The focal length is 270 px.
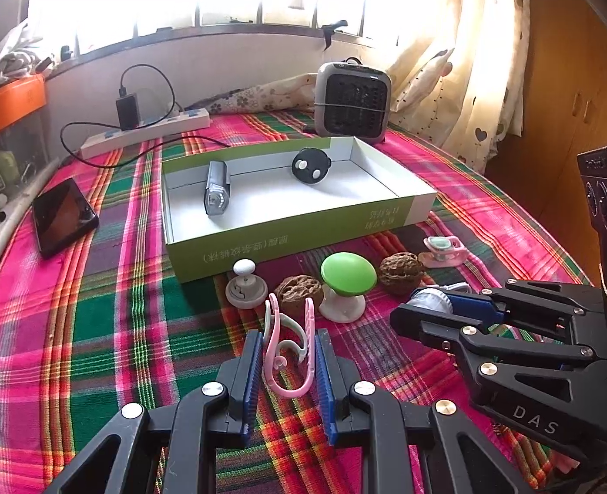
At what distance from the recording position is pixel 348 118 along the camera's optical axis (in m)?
0.378

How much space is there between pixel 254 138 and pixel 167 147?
0.460ft

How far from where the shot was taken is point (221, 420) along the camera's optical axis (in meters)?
0.064

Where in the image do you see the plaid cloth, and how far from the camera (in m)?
(69, 322), 0.132 m

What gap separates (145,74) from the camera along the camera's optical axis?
1.351 feet

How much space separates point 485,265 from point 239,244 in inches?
8.94

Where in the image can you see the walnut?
[299,293]

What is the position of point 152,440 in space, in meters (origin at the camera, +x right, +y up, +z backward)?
(-0.044, -0.056, -0.054)

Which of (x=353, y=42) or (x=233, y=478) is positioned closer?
(x=233, y=478)

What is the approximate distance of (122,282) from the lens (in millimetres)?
166

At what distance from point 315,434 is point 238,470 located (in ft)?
0.139

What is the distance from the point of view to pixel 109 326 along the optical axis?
13.7 cm

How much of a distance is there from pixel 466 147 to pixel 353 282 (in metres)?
0.963

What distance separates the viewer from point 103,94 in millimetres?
386

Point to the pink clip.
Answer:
(286, 352)

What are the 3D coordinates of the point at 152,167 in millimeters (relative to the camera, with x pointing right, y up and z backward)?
(-197, 109, -306)

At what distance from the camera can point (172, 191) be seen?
0.843 ft

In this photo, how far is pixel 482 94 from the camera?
0.658 m

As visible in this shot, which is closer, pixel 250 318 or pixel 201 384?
pixel 201 384

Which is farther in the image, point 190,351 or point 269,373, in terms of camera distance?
point 190,351
